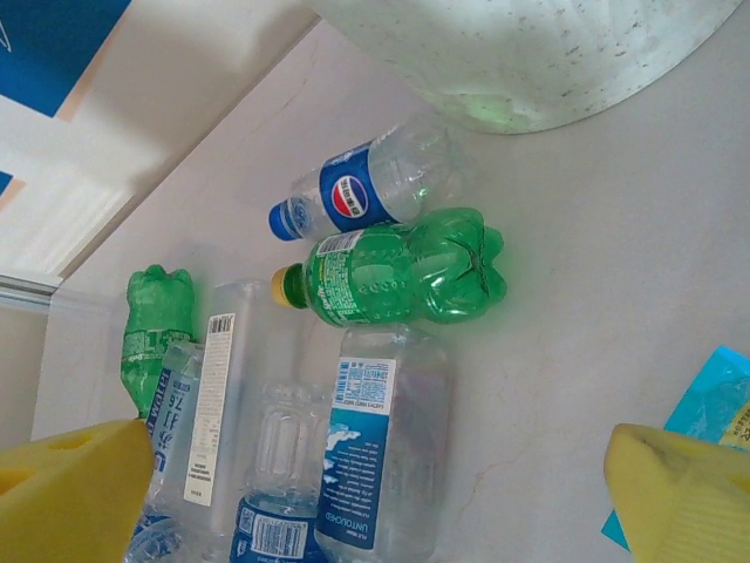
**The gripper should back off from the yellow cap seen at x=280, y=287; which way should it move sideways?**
right

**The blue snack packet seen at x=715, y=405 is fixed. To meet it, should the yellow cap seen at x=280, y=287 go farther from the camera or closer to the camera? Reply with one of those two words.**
closer

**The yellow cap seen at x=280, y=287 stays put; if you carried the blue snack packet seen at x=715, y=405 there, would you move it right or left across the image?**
left

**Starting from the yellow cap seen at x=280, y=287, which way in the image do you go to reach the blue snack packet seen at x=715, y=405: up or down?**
down

